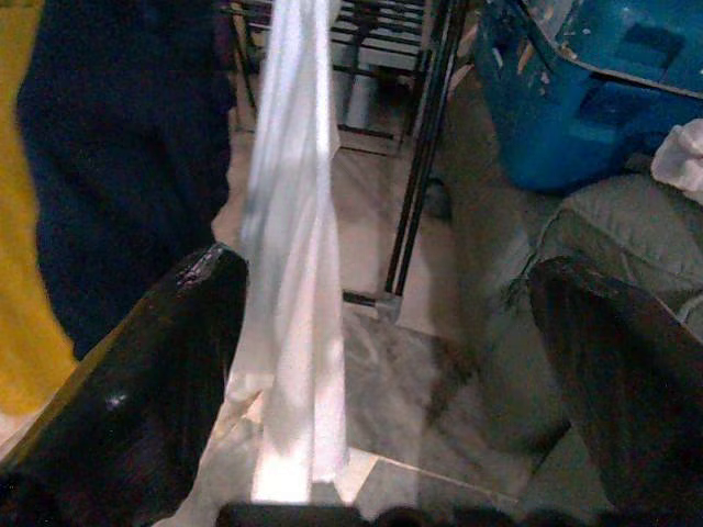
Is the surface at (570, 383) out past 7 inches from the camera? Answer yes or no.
No.
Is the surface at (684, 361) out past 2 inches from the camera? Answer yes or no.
Yes.
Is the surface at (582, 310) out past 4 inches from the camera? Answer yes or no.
No.
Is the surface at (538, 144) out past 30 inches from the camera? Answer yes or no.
No.
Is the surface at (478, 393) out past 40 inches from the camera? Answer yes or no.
No.
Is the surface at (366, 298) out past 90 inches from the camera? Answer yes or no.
No.
